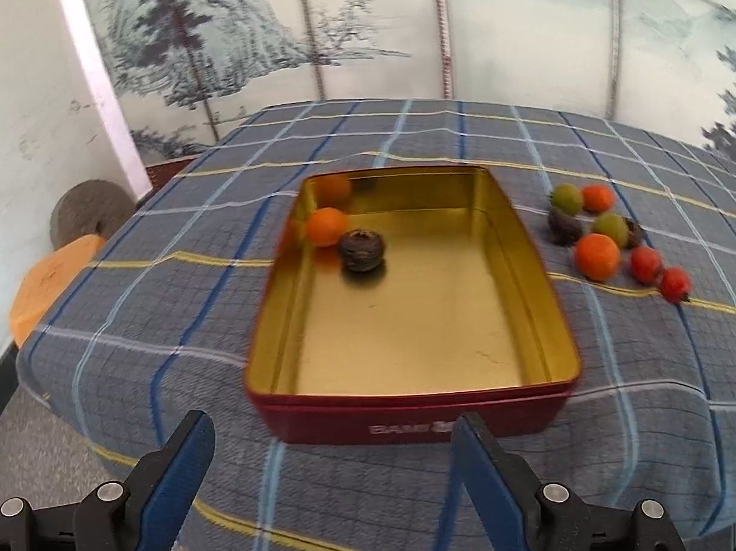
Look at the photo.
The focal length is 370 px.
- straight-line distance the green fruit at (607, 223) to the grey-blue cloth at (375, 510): 30 cm
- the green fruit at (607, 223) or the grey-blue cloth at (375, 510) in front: The grey-blue cloth
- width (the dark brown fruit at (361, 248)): 4 cm
